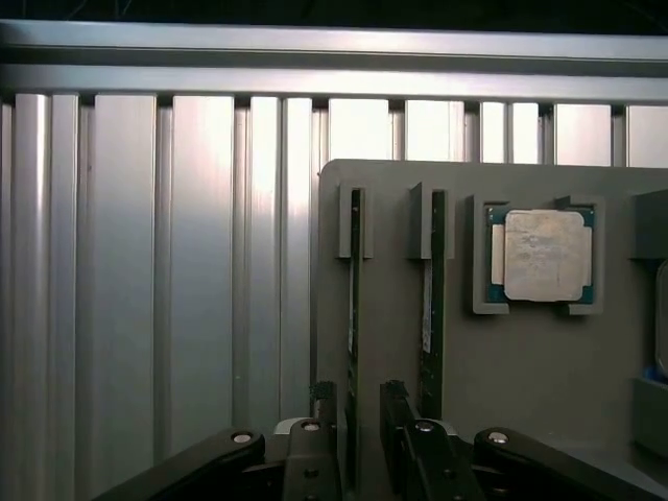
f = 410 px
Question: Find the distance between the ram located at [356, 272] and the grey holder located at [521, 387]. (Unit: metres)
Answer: 0.10

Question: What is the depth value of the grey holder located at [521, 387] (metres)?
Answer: 0.21

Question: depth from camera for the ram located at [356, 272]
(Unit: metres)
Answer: 0.19

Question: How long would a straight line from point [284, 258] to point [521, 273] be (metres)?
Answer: 0.12

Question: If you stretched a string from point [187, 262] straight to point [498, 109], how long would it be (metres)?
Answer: 0.18

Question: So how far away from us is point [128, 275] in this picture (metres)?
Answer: 0.21

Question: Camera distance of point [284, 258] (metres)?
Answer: 0.21

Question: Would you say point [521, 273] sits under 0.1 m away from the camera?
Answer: no

